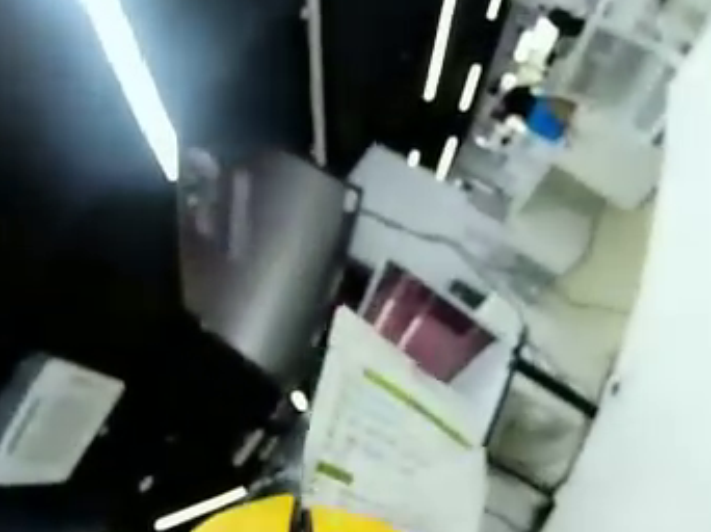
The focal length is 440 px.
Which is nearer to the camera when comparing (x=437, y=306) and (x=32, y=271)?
(x=437, y=306)

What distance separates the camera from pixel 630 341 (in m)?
0.517

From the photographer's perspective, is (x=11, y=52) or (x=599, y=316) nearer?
(x=11, y=52)

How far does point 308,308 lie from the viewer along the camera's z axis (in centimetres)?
76.6

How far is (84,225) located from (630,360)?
7.892ft

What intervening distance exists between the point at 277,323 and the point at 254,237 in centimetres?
20.5

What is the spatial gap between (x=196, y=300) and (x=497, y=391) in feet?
2.397

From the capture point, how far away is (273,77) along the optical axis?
291.5 centimetres

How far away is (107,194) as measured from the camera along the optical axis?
209.4cm

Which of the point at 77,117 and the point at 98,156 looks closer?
the point at 77,117

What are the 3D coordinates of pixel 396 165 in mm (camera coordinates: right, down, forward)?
(452, -1093, 4695)

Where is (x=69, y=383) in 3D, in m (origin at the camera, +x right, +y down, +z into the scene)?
(-1.591, 0.642, 2.029)

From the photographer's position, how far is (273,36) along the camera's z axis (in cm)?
266.9

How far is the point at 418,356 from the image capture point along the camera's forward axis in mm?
806

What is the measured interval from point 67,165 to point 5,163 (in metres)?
0.353

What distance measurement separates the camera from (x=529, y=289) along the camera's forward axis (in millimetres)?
3875

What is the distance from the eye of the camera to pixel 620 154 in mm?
2249

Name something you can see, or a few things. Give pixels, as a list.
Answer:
- pouch [398, 445]
